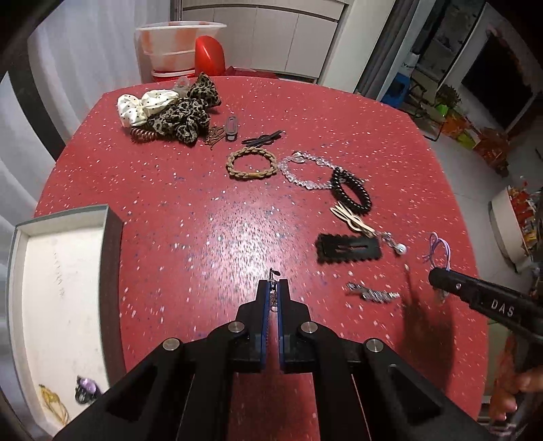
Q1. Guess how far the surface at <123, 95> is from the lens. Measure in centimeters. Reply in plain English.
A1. I'd estimate 20.0 centimetres.

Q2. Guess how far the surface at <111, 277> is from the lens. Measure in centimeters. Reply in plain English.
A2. I'd estimate 14.9 centimetres.

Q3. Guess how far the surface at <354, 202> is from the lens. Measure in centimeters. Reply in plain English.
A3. I'd estimate 23.0 centimetres.

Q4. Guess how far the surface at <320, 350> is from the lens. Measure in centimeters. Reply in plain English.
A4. I'd estimate 6.4 centimetres.

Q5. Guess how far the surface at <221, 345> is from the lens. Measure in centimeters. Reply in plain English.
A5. I'd estimate 6.8 centimetres.

